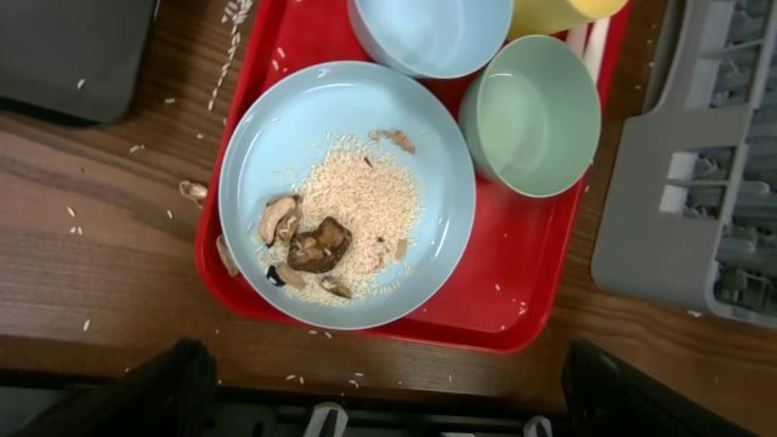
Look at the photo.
Give the distance from the end effector fingertips to the blue bowl @ <346, 97>.
Answer: 22.3 cm
Is the yellow cup @ <546, 17> leftward or rightward of the gripper?
Answer: right
Find: distance between gripper tips and the red tray @ <481, 317>.
Answer: 26.8 cm
remaining gripper advance to the yellow cup @ <546, 17>?
Answer: 23.5 cm
The yellow cup @ <546, 17> relative to the end effector axis, up/down, as seen from the wrist camera?
Answer: 7.9 cm up
